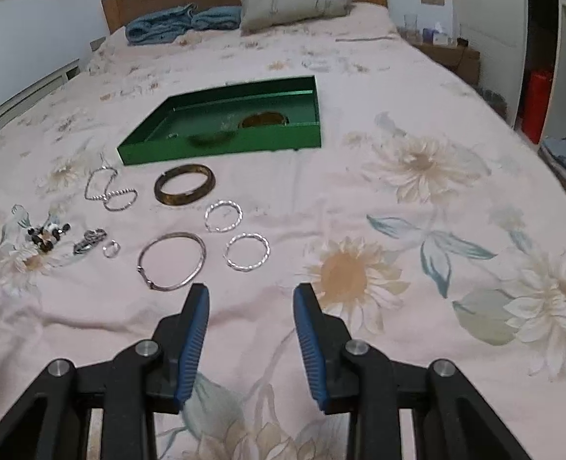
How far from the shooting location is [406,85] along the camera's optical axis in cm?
51.0

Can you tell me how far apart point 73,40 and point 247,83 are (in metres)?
2.233

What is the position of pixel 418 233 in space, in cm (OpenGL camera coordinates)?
(11.9, -0.4, -24.5)

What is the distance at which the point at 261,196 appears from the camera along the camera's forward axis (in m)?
0.312

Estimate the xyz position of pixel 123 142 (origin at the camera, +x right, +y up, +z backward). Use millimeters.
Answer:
(-244, 133, -403)

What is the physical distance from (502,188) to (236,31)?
4.622 ft

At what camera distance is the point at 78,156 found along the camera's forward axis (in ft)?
1.516

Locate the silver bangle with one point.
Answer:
(173, 261)

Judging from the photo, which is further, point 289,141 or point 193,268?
point 289,141

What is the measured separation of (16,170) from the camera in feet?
1.593

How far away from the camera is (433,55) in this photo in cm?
121.7

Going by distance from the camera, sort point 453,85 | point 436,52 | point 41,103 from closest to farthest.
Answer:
point 453,85 → point 41,103 → point 436,52

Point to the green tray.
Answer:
[227, 149]

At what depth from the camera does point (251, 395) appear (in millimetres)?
172

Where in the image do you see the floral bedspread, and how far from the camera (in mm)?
(427, 283), 207 mm

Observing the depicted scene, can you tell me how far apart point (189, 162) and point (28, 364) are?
31.8 cm

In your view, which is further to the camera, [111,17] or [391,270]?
[111,17]

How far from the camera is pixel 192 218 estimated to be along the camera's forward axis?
302mm

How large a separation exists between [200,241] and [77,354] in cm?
15.8

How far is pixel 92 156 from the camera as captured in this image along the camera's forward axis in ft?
1.464
